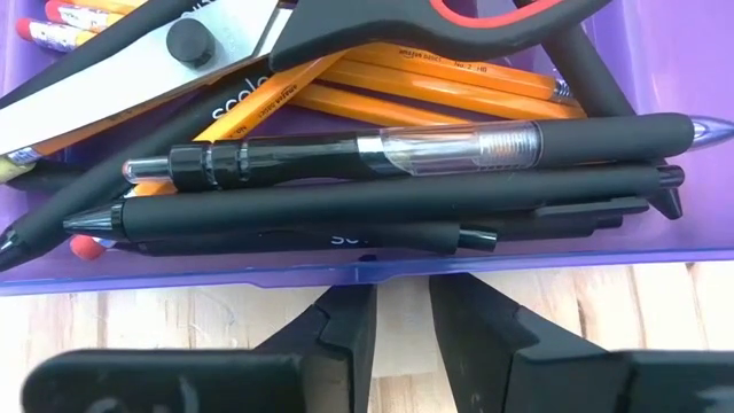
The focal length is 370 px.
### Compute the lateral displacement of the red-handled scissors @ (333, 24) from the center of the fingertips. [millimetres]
18 millimetres to the left

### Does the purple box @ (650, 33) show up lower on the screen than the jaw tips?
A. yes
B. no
B

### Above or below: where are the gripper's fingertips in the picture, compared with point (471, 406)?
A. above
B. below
A

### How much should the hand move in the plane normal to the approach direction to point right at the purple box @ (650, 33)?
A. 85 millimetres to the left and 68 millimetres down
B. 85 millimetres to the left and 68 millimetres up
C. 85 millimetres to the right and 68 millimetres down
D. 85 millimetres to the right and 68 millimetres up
D

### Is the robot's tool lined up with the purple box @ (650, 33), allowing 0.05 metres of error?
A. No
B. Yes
A

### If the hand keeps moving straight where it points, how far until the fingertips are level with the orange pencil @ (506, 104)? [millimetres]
12 millimetres

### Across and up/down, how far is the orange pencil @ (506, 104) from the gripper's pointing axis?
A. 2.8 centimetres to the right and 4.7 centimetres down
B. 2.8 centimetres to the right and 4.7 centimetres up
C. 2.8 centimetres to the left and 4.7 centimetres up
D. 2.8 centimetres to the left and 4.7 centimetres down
B

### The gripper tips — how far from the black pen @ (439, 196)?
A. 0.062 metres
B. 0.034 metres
B

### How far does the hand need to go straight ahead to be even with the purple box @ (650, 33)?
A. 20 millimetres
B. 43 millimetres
B

